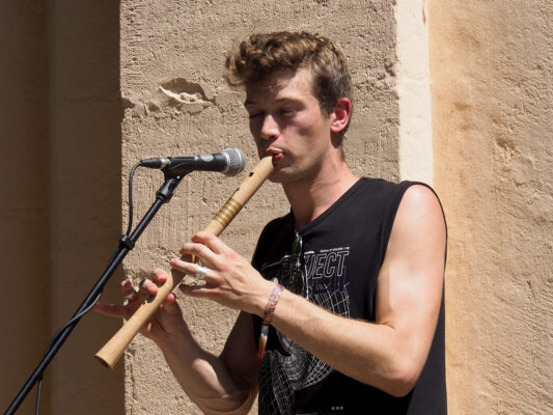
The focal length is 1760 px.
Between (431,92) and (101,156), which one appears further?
(101,156)

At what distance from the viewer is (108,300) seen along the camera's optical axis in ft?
26.6

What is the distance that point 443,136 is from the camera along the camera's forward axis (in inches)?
240

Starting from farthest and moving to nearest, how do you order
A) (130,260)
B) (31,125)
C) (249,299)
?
1. (31,125)
2. (130,260)
3. (249,299)

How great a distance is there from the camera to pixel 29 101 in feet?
29.1

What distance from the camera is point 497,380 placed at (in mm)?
5663

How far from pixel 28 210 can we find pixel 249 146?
2408 mm

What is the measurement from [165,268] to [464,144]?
149 cm

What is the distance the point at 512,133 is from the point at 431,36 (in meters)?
0.62

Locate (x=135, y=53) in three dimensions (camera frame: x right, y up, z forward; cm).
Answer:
(-59, 64, 731)

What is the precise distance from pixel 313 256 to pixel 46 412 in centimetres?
421

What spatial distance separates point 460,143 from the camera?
6015mm

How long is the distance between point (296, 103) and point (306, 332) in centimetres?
93

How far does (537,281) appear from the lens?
18.2 feet

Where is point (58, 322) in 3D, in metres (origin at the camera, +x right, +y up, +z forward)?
(-1.01, -0.53, 8.16)

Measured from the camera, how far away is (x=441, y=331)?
4527 millimetres

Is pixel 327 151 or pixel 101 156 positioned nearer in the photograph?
pixel 327 151

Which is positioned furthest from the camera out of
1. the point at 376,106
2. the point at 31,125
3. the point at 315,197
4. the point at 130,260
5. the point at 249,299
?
the point at 31,125

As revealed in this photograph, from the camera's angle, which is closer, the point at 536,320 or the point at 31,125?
the point at 536,320

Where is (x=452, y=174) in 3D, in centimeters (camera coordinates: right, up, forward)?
(61, 11, 603)

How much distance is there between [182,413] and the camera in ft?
22.1

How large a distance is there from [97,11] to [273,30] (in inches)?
83.7

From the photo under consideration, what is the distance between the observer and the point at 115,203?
8220 millimetres
